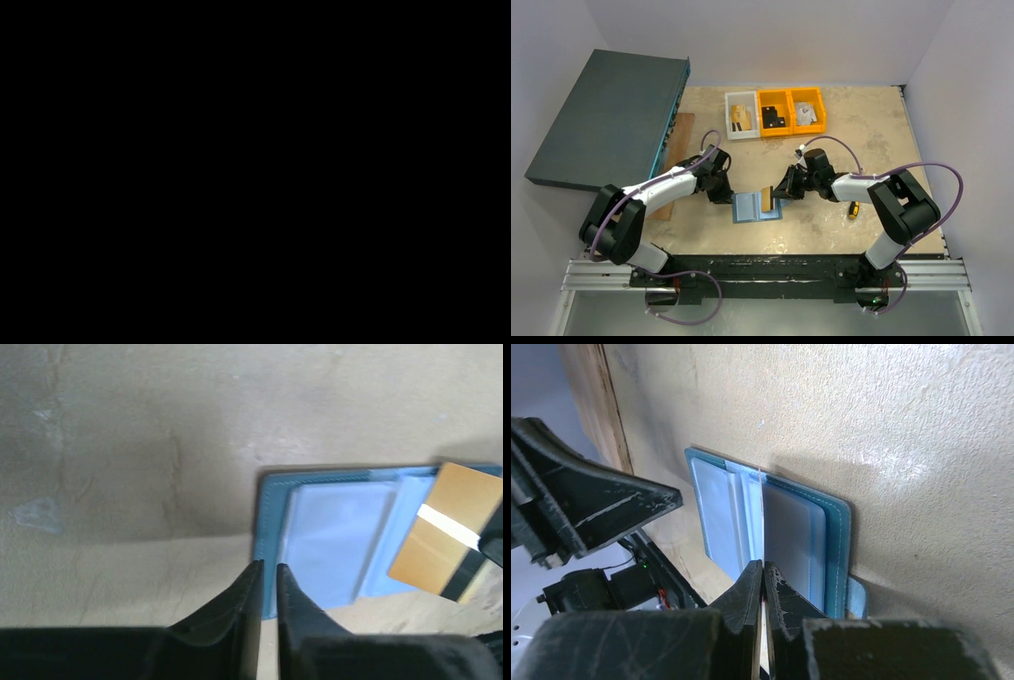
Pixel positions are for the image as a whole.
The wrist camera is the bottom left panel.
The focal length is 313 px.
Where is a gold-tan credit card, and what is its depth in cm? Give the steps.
Location: (461, 532)
Opposite edges: (436, 594), (496, 476)
Apparent size = sqrt((496 - 436)^2 + (594 - 476)^2) = 132 px
Real size: about 8.2 cm
Depth = focal length * real size / apparent size = 313 * 8.2 / 132 = 19.4 cm
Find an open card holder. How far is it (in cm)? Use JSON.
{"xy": [330, 536], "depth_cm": 17.2}
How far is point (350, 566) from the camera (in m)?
0.195
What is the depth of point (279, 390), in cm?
12.6
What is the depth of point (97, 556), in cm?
14.1
